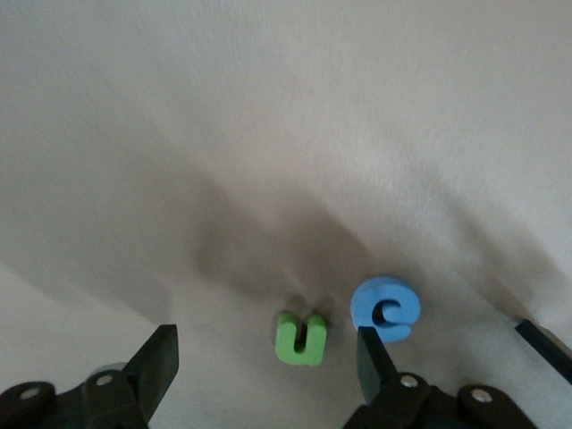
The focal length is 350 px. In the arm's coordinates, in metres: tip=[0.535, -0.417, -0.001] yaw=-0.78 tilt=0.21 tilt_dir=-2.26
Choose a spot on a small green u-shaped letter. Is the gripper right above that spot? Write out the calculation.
Small green u-shaped letter: at (292, 352)
Where the gripper would land: (267, 342)
Gap right in the image ≈ 0.012 m
Gap up in the image ≈ 0.001 m
Image right, in the arm's axes = (cos(yaw), sin(yaw)) = (cos(-0.78), sin(-0.78)) = (0.711, -0.703)
Image up, in the arm's axes = (-sin(yaw), cos(yaw)) = (0.703, 0.711)
Move = gap right × image right + gap up × image up = 0.012 × (0.711, -0.703) + 0.001 × (0.703, 0.711) = (0.009, -0.008) m
Goal = tip + move = (0.535, -0.417) + (0.009, -0.008) = (0.544, -0.425) m
Length of the move = √(0.009² + (-0.008)²) = 0.012 m
Lined up (within 0.02 m)? 0.012 < 0.02, so yes
